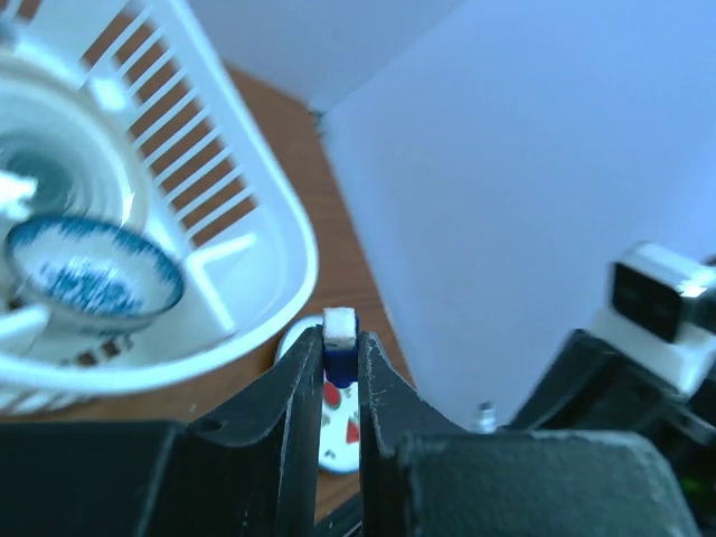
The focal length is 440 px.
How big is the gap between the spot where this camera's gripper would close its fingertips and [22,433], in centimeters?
11.6

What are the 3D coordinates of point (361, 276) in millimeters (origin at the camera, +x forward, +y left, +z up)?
(794, 6, -9)

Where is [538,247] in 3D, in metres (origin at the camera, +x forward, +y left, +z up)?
(0.737, -0.294, 0.041)

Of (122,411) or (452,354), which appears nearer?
(122,411)

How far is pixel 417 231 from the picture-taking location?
0.860m

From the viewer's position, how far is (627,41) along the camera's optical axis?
675 millimetres

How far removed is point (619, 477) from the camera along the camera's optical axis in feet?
0.104

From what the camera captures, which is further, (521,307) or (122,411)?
(521,307)

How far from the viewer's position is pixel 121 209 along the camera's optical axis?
1.348 feet

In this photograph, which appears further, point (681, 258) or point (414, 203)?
point (414, 203)

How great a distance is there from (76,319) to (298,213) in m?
0.208

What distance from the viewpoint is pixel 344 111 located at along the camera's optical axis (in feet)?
3.169

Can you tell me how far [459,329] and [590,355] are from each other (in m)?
0.576

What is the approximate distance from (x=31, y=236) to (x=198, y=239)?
208 mm

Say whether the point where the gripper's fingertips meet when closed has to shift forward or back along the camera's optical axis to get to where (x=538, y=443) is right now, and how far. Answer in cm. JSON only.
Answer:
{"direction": "back", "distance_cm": 11.5}

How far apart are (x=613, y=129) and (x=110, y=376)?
749 mm

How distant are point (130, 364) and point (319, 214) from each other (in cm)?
44.1

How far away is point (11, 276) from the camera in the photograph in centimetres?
26.9

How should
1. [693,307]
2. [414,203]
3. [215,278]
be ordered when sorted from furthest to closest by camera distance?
[414,203], [215,278], [693,307]

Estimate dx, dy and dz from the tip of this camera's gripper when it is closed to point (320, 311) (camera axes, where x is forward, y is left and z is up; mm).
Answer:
(507, 59, -35)

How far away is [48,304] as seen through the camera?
0.268 meters

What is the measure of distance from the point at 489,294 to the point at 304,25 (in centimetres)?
56.4

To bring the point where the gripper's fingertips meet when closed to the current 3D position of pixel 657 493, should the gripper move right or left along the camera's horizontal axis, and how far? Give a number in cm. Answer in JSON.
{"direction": "right", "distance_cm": 2.9}

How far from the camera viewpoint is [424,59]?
86.2 centimetres

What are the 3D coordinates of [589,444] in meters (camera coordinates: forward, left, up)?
(0.034, -0.017, -0.013)

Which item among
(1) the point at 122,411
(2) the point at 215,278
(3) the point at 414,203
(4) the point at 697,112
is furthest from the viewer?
(3) the point at 414,203

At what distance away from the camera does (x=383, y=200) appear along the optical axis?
904 millimetres
